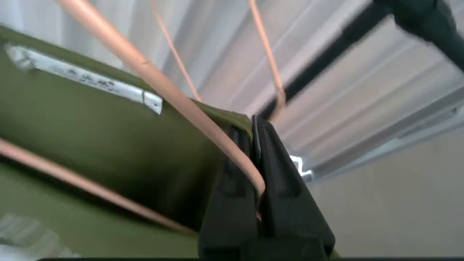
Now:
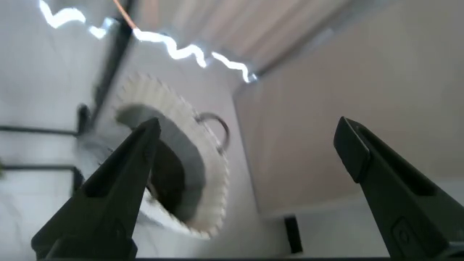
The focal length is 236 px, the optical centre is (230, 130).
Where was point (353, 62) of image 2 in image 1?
[429, 184]
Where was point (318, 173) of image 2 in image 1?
out of view
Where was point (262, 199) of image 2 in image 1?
out of view
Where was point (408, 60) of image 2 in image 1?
out of view
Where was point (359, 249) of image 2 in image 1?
out of view
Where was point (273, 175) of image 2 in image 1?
out of view
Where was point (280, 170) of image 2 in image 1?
out of view
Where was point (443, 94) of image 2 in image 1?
out of view
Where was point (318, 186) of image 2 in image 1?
out of view
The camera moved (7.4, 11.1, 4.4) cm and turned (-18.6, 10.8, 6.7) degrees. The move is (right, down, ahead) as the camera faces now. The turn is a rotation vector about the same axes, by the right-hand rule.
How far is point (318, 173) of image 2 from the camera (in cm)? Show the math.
In image 1: out of view, so can't triangulate
Estimated depth ≈ 118.5 cm
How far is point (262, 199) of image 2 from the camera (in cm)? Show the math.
In image 1: out of view, so can't triangulate
Estimated depth ≈ 141.4 cm
